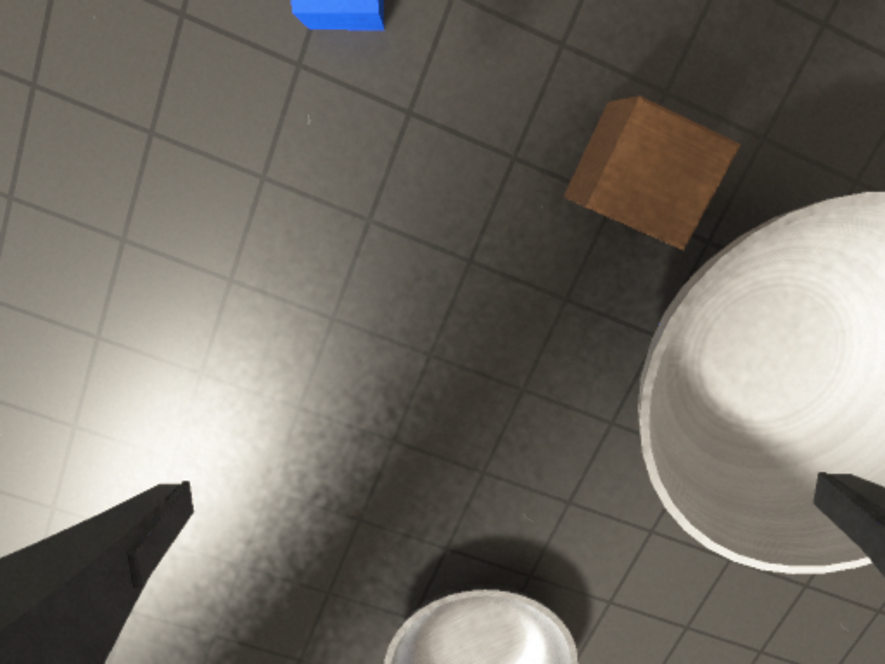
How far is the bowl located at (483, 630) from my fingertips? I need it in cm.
Approximately 20.3 centimeters.
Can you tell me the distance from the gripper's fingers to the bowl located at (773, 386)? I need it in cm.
Approximately 18.7 centimeters.
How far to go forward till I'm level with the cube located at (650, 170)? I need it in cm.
Approximately 10.1 centimeters.
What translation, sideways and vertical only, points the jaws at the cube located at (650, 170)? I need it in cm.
Right: 5.4 centimeters and up: 5.2 centimeters.
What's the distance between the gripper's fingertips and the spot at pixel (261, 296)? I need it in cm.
Approximately 15.5 centimeters.
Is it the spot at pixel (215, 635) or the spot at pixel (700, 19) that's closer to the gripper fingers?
The spot at pixel (700, 19).
